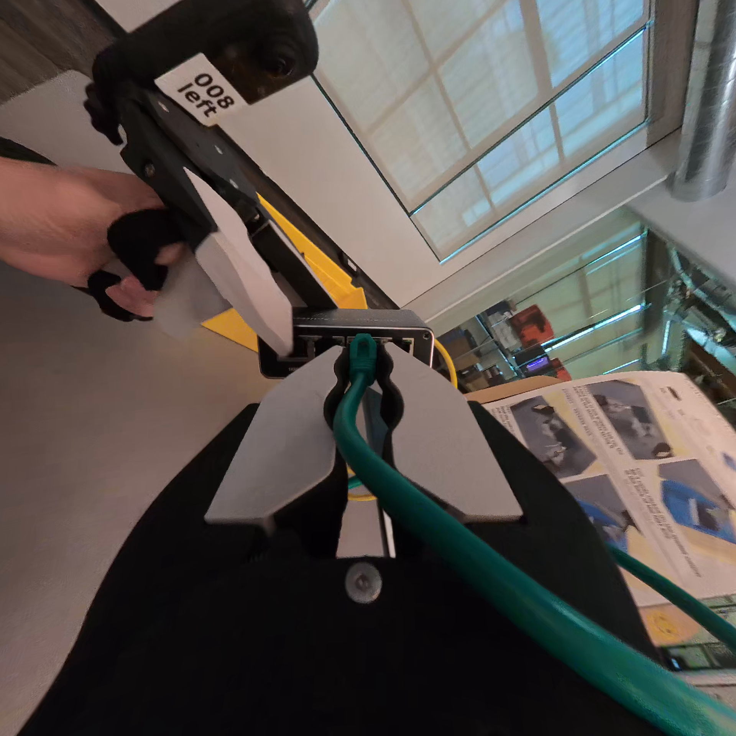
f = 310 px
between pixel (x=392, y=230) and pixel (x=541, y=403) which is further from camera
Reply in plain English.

Between pixel (x=392, y=230) and pixel (x=541, y=403), the one lying at greater depth is pixel (x=392, y=230).

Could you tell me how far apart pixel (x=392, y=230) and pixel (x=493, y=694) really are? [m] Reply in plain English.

In the real scene, pixel (x=392, y=230) and pixel (x=493, y=694) are separated by 3.35 m, point to point.

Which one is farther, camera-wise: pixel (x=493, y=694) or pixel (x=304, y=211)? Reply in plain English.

Of pixel (x=493, y=694) and pixel (x=304, y=211), the camera is farther from pixel (x=304, y=211).

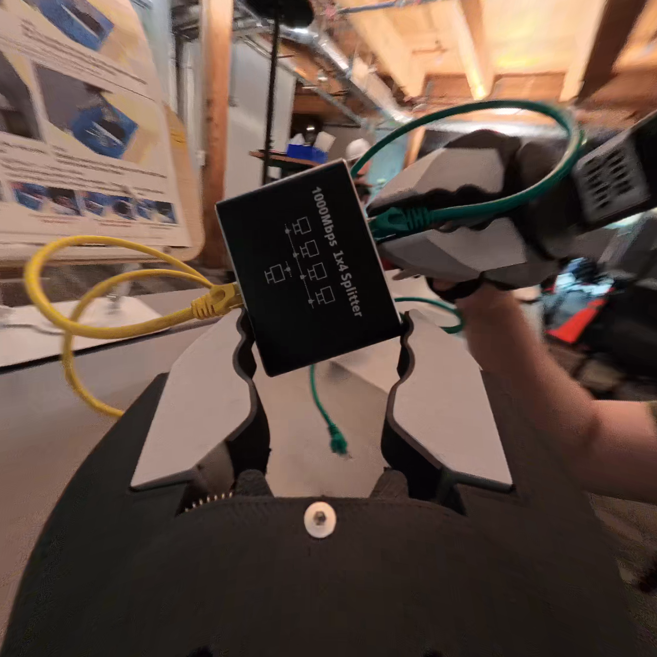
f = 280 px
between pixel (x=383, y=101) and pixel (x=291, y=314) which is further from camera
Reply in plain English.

Between pixel (x=383, y=101) and pixel (x=291, y=314), the one lying at greater depth is pixel (x=383, y=101).

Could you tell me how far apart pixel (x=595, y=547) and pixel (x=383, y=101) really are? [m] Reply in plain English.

In the real scene, pixel (x=595, y=547) and pixel (x=383, y=101) are separated by 6.39 m, point to point.

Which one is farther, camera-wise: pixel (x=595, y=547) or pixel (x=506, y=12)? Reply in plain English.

Of pixel (x=595, y=547) and pixel (x=506, y=12), the camera is farther from pixel (x=506, y=12).

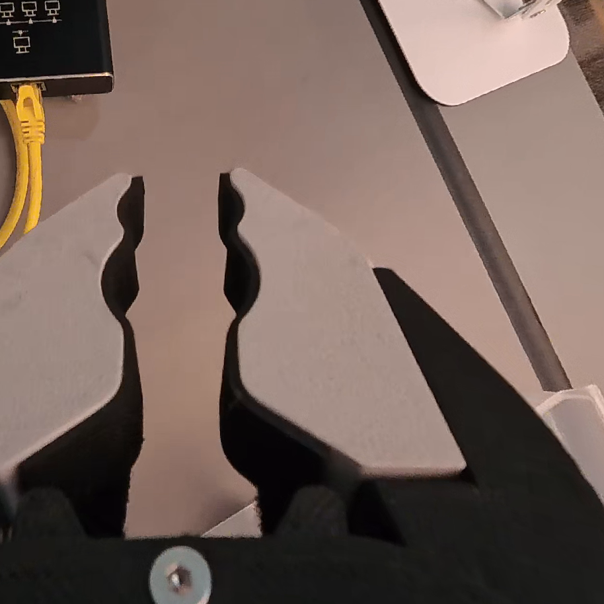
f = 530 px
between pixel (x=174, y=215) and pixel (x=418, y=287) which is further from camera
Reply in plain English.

Between pixel (x=174, y=215) and pixel (x=418, y=287), the one lying at greater depth is pixel (x=418, y=287).

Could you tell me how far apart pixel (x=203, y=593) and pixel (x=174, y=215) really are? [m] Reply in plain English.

In the real scene, pixel (x=203, y=593) and pixel (x=174, y=215) are separated by 0.26 m, point to point.

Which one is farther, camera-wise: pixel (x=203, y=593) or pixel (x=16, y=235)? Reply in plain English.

Of pixel (x=203, y=593) and pixel (x=16, y=235), the camera is farther from pixel (x=16, y=235).

